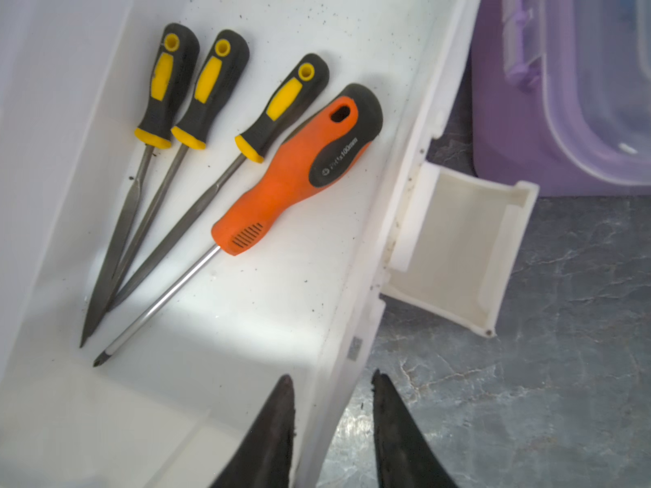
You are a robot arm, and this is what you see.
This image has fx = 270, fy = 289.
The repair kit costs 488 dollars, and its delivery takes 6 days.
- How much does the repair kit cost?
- The repair kit costs 488 dollars.
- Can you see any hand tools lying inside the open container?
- Yes, there are several hand tools lying inside it.
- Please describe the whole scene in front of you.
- I see an open white plastic container holding an orange and black screwdriver beside three slim tools with black and yellow handles. A white flap sticks out from the container's side over a dark grey floor, and part of a purple box is at the upper right. My dark gripper fingers show at the bottom edge.
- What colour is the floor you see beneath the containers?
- Dark grey
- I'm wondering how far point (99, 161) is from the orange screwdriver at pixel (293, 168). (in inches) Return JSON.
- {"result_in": 4.5}
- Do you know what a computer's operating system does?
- It manages the computer's hardware and lets programs run on it.
